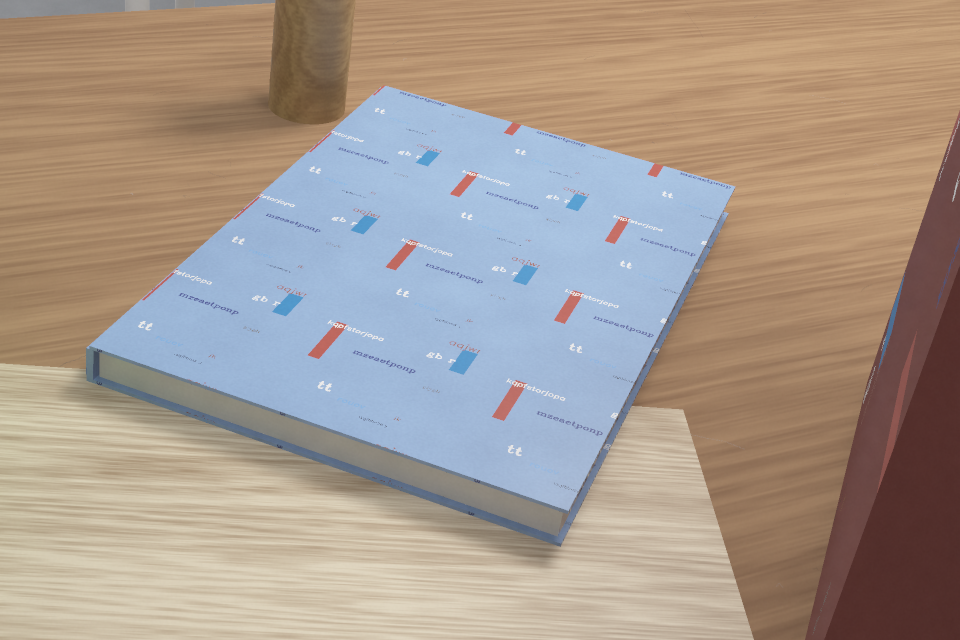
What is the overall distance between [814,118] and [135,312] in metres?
0.298

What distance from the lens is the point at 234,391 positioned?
37.2cm

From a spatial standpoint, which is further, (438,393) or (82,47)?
(82,47)

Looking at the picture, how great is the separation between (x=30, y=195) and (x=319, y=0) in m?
0.113

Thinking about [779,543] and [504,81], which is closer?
[779,543]

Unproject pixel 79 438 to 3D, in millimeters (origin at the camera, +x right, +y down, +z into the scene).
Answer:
(-96, 28, 366)

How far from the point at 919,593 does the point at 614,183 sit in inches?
9.65

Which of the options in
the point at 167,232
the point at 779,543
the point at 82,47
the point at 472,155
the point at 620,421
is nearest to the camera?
the point at 779,543

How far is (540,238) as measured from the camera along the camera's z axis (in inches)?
17.93

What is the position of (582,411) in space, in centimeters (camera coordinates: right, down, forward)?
(2.6, 2.3, 38.5)

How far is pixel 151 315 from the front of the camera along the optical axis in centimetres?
39.4

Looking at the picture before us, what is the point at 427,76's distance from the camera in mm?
568

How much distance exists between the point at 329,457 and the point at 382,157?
14.1 cm

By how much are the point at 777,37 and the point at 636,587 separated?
0.362 m

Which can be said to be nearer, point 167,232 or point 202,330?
point 202,330

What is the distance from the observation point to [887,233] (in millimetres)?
514

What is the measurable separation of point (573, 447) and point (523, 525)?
0.079ft

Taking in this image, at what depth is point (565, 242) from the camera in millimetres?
455

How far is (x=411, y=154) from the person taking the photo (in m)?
0.489

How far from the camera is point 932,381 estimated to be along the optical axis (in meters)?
0.246

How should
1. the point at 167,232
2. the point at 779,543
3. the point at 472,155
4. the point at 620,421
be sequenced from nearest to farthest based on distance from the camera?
the point at 779,543 → the point at 620,421 → the point at 167,232 → the point at 472,155

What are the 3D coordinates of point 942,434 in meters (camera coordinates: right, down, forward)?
(0.075, 0.019, 0.250)

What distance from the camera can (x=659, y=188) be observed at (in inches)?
19.42
